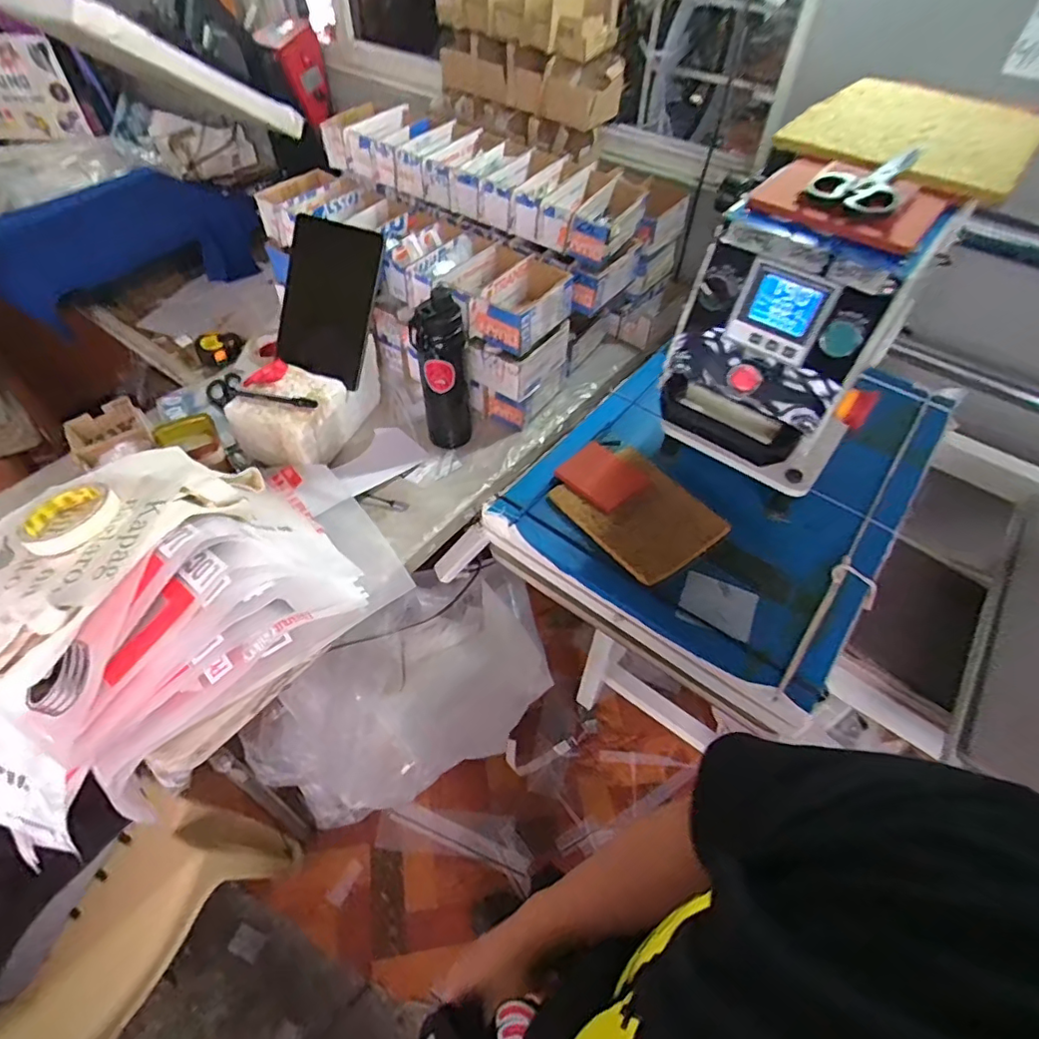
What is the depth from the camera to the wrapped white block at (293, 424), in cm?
94.2
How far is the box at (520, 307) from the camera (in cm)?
92.8
